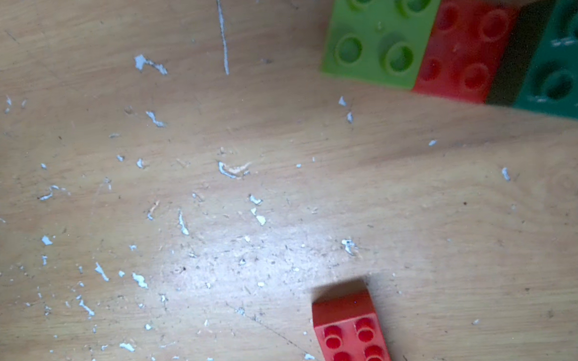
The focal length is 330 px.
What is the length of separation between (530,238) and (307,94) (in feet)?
0.399

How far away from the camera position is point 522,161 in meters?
0.168

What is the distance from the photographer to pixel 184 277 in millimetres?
181

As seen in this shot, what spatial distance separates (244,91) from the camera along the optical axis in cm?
15.8

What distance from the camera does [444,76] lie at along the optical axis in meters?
0.140

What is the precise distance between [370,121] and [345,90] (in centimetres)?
1.8

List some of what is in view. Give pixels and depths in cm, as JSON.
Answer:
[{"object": "red long brick", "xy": [354, 355], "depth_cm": 17.1}]

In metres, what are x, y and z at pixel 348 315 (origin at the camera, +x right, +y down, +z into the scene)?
(0.029, 0.063, 0.169)

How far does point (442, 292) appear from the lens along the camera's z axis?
0.602 feet

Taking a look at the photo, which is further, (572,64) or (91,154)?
(91,154)

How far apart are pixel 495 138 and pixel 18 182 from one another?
242mm

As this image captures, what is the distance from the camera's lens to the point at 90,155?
0.164 metres

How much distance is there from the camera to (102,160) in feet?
0.541

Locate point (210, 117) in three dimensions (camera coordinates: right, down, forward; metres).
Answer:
(-0.039, -0.028, 0.161)

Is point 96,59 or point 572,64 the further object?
point 96,59

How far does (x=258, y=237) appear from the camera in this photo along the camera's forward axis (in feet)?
0.576

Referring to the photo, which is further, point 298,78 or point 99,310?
point 99,310

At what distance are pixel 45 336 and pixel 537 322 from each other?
0.945 feet
